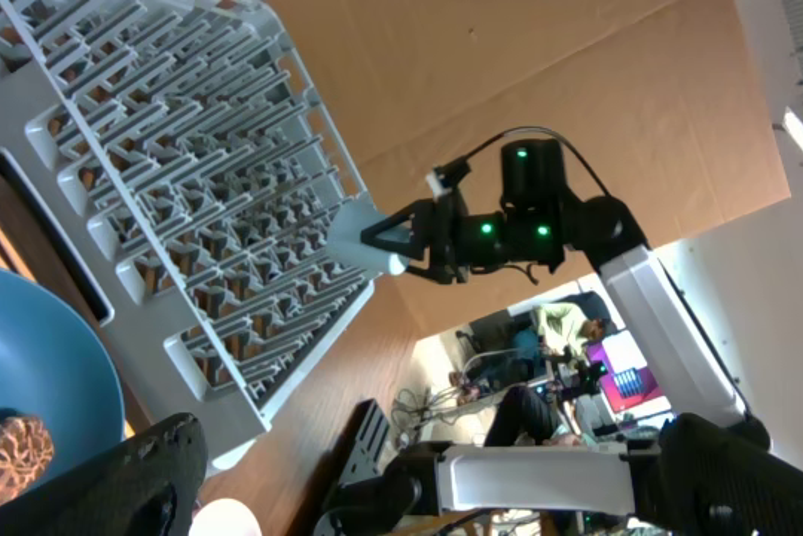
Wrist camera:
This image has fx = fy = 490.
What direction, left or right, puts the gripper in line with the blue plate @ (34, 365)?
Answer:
Left, judging by the image.
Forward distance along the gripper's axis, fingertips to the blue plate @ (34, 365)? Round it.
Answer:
Around 8 inches forward.
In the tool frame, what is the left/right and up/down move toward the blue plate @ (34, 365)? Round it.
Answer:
Shift 11 inches left and 6 inches down.
